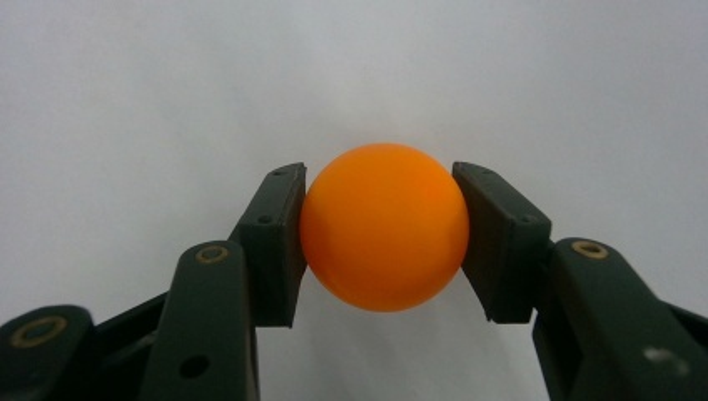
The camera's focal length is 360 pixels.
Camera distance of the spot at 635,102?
The depth is 4.9 inches.

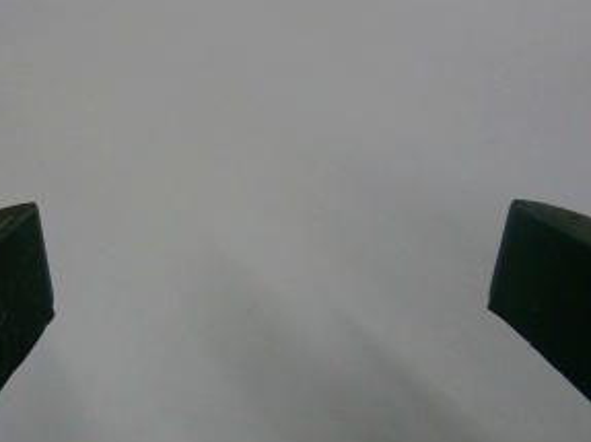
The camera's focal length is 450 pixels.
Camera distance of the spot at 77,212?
The depth is 7.0 inches.

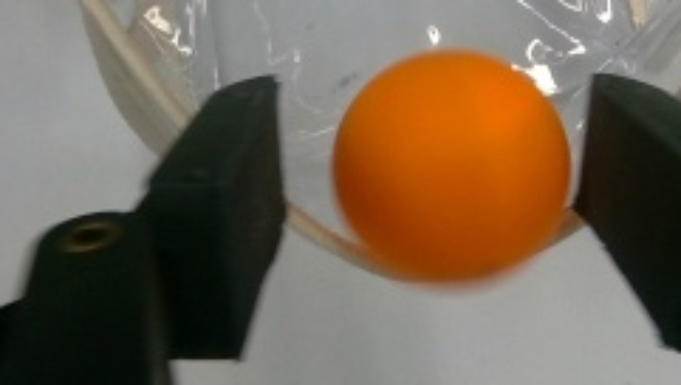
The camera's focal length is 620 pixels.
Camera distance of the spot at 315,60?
The depth is 12.8 inches.

